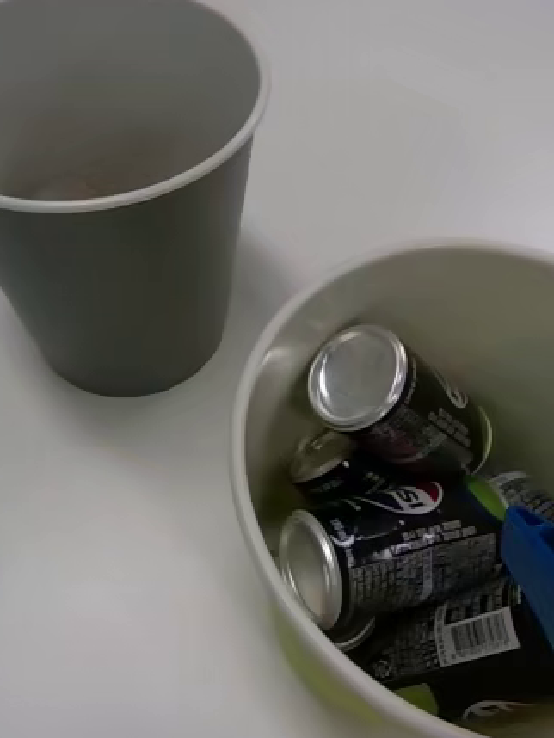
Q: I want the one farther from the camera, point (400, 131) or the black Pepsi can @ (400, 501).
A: point (400, 131)
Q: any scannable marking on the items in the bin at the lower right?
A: Yes, there's a white barcode on one of the black cans.
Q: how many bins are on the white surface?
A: There are two bins.
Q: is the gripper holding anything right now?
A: Nothing visibly held
